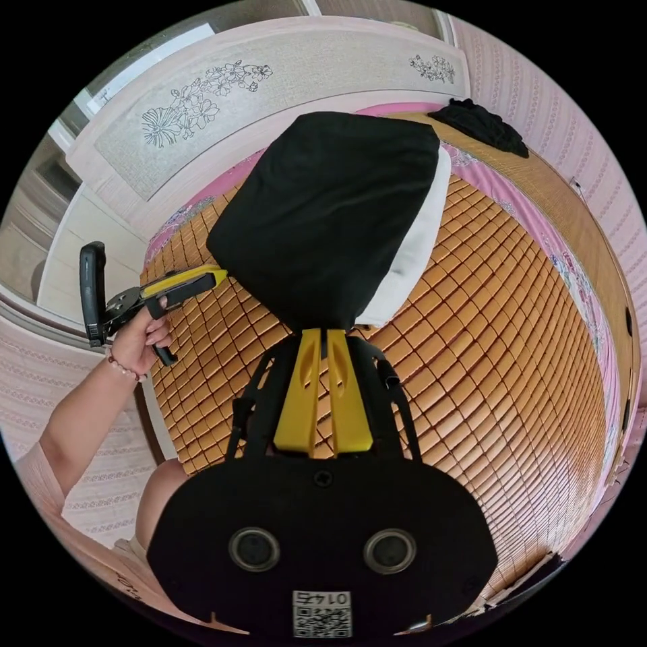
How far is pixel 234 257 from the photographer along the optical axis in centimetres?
17.4

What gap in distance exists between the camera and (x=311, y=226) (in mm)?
156

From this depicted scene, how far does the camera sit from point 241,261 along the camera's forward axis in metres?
0.171
